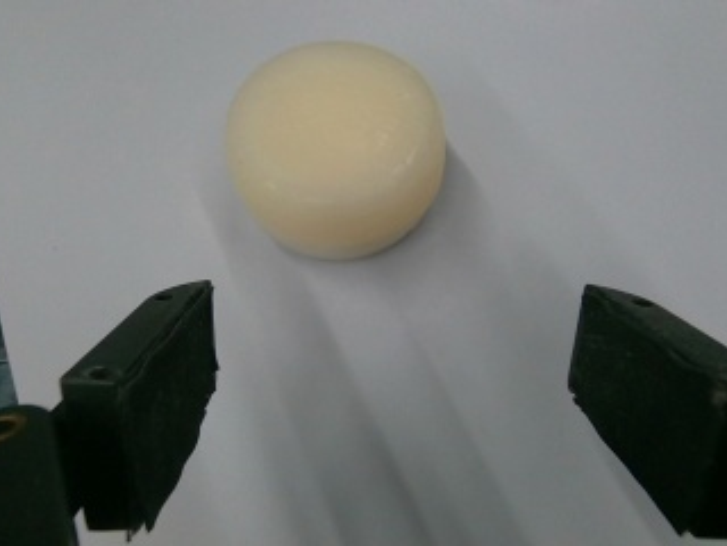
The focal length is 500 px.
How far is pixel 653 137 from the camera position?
6.97 inches

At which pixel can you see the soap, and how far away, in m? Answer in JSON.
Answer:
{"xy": [339, 149], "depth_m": 0.137}

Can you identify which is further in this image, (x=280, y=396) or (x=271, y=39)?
(x=271, y=39)

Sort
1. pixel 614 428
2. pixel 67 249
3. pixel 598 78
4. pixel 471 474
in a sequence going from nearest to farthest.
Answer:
pixel 614 428, pixel 471 474, pixel 67 249, pixel 598 78

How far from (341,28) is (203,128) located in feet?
0.233

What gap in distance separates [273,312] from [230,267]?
0.022 m

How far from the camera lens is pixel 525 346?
5.87 inches

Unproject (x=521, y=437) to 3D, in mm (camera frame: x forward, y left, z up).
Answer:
(139, -44, -46)

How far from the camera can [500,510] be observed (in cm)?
13.2

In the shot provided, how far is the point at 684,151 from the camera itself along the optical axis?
0.573ft

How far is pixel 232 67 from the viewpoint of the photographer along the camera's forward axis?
0.195 m

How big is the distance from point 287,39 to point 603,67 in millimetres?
124

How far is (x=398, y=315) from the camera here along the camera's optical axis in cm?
15.4

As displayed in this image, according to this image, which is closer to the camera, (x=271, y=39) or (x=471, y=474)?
(x=471, y=474)

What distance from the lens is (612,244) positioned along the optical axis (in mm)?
162

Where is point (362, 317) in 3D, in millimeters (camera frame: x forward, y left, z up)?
(154, 1, -14)

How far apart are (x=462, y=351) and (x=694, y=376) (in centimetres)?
8.2

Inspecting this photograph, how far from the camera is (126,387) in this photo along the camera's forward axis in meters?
0.061
